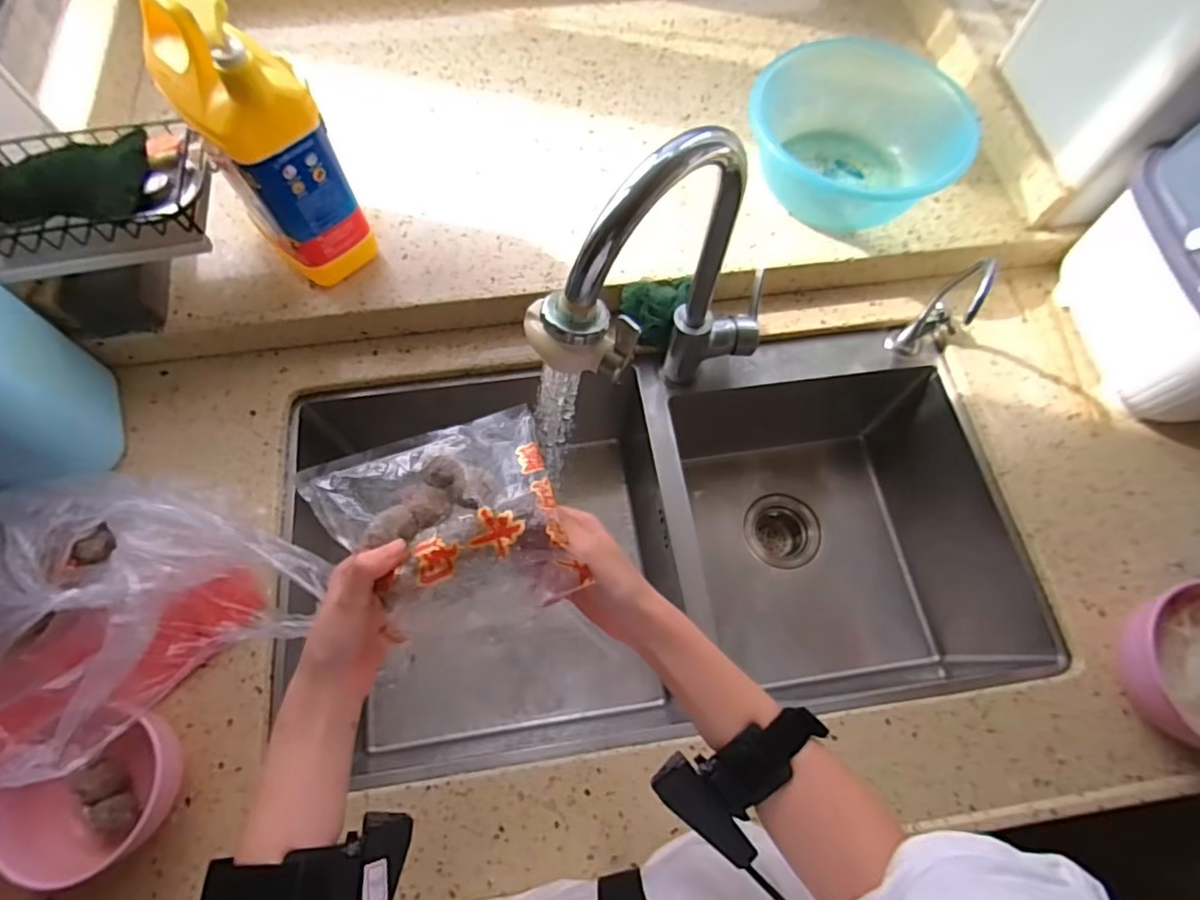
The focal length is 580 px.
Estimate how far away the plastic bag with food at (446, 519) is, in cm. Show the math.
Endpoints: (296, 491), (533, 416)
True size ≈ 16.6 cm
Apparent size = √((533 − 296)² + (491 − 416)²) = 249 px
Distance from the camera = focal length × true size ÷ apparent size = 580 × 16.6 ÷ 249 = 38.7 cm
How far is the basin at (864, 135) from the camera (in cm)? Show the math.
Endpoints: (749, 125), (981, 125)
True size ≈ 28.6 cm
Apparent size = 981 − 749 = 232 px
Distance from the camera = focal length × true size ÷ apparent size = 580 × 28.6 ÷ 232 = 71.5 cm
